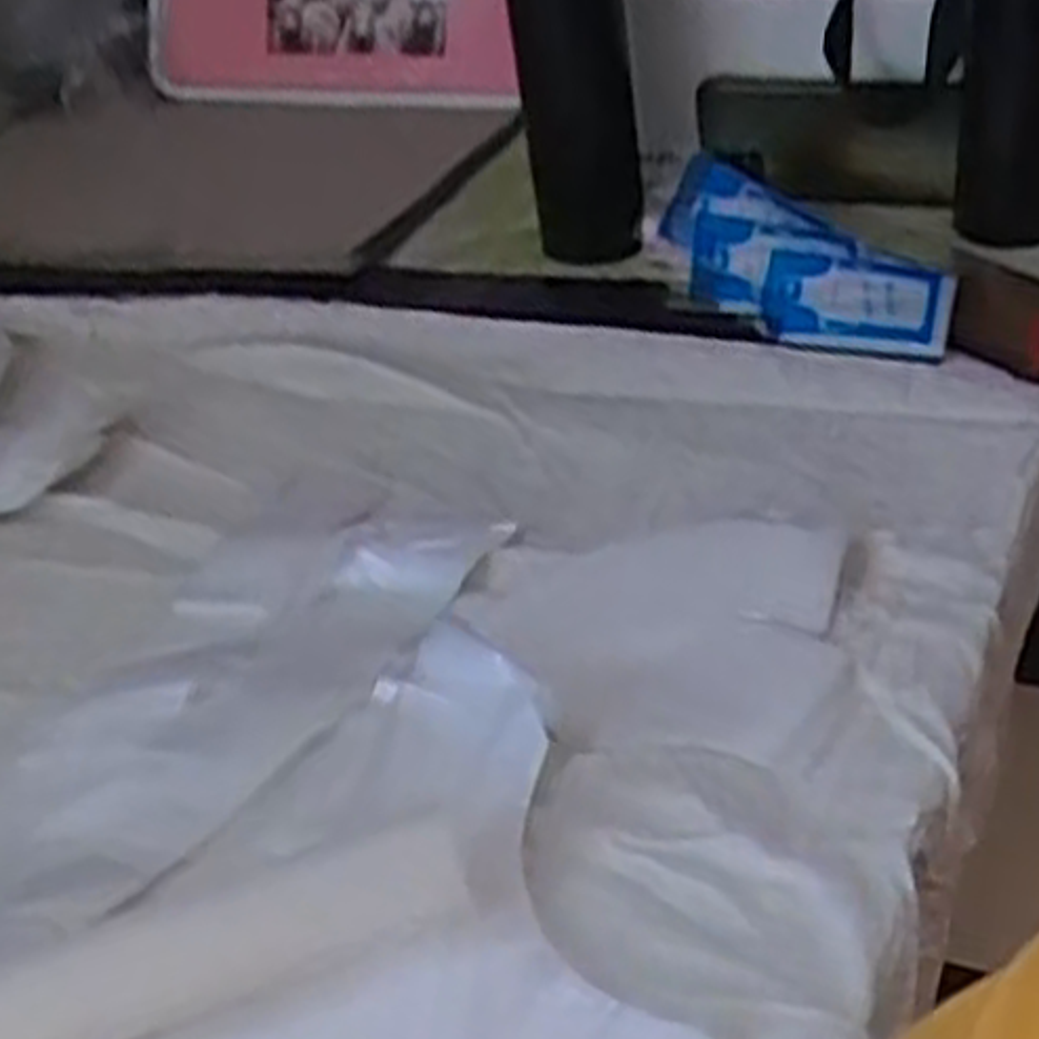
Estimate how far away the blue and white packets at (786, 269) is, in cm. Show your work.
Endpoints: (665, 208), (946, 349)
True size ≈ 16.4 cm
Apparent size = √((946 - 665)² + (349 - 208)²) = 314 px
Focal length ≈ 1590 px
Distance = focal length × true size / apparent size = 1590 × 16.4 / 314 = 83.0 cm
